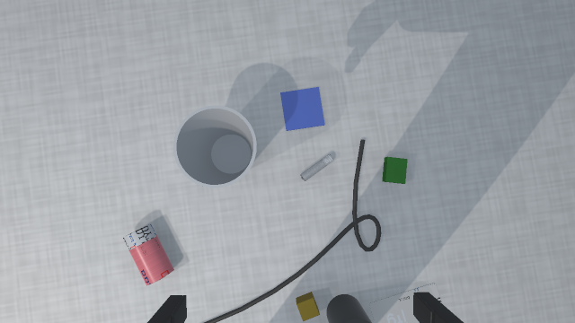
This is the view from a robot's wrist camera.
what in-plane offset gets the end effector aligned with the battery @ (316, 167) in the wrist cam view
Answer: right: 3.6 centimeters; up: 4.5 centimeters
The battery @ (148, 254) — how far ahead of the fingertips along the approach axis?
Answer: 21.5 centimeters
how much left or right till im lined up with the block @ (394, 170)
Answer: right: 13.1 centimeters
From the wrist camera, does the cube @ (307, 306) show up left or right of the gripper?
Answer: right
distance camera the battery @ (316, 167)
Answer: 38.3 centimeters
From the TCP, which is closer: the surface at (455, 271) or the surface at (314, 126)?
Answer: the surface at (314, 126)
